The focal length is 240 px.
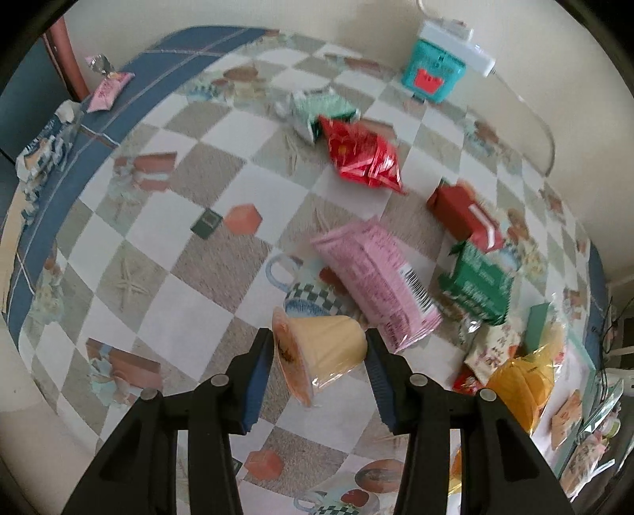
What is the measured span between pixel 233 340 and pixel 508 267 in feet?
0.97

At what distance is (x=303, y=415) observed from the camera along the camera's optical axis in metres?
0.16

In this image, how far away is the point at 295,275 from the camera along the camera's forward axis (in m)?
0.19

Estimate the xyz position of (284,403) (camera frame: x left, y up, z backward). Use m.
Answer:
(0.023, -0.098, -0.162)

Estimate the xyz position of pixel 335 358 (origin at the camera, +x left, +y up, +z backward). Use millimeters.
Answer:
(-9, -38, -103)

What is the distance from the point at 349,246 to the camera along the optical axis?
0.17 meters

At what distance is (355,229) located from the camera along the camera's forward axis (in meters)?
0.18

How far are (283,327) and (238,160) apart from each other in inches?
6.73

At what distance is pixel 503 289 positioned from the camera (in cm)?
16.0

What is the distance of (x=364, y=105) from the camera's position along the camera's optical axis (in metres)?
0.25

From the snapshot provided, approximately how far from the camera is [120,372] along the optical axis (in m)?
0.14

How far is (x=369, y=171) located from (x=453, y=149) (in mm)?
173

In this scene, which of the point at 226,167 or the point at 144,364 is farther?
the point at 226,167

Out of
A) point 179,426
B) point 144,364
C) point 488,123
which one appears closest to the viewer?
point 179,426

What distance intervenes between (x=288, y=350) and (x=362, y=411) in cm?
10.6

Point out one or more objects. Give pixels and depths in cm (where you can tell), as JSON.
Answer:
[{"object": "shiny red packet", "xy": [363, 155], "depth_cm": 17.6}, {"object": "red box", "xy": [466, 216], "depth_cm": 18.3}, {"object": "yellow pudding cup", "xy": [317, 349], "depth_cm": 10.2}, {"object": "pink packet", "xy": [377, 277], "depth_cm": 15.5}, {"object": "green packet", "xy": [478, 285], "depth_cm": 15.5}, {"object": "small pink candy", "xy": [107, 89]}]

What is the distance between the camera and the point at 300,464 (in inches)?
5.88

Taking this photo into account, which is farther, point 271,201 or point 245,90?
point 245,90
